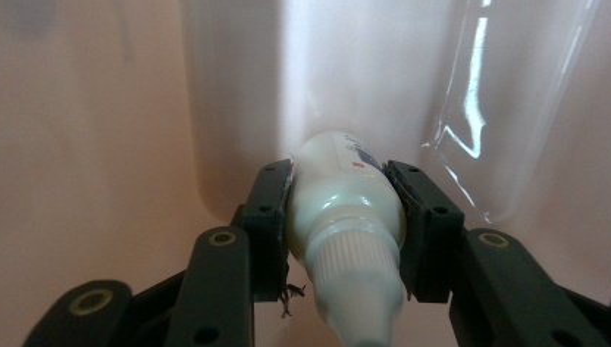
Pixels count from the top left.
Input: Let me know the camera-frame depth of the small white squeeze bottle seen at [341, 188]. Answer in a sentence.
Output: Measured from the camera, the small white squeeze bottle seen at [341, 188] is 79 millimeters away.
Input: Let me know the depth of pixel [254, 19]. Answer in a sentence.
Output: Measured from the camera, pixel [254, 19] is 114 millimeters away.
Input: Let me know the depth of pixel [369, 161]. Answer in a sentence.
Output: Measured from the camera, pixel [369, 161] is 90 millimeters away.
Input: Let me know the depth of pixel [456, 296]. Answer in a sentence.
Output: Measured from the camera, pixel [456, 296] is 74 millimeters away.
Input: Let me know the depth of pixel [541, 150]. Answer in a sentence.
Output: Measured from the camera, pixel [541, 150] is 129 millimeters away.
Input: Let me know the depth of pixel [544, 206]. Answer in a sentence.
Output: Measured from the camera, pixel [544, 206] is 133 millimeters away.
